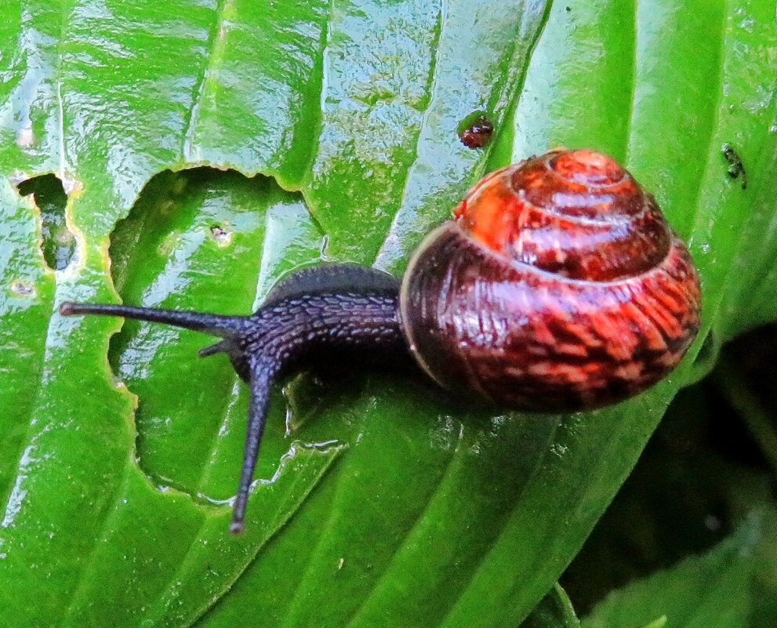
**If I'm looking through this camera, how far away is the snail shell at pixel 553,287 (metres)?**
0.076 m

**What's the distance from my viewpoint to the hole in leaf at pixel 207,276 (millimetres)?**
83 mm

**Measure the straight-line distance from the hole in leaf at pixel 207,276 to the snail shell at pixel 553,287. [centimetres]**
2.5 cm

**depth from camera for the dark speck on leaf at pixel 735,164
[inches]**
3.4 in

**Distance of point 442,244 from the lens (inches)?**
3.2 in

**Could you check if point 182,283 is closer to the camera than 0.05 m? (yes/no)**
no

